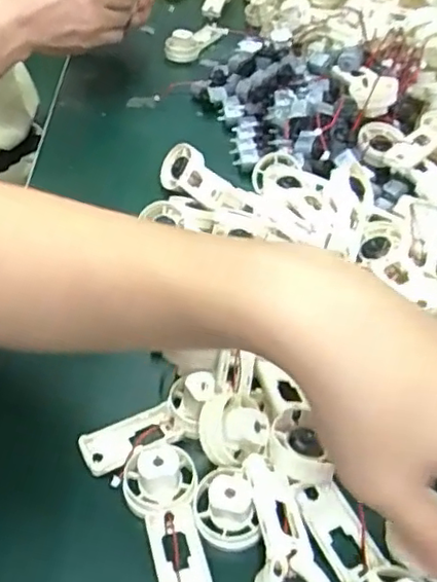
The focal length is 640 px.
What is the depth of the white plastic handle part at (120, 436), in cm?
35.9
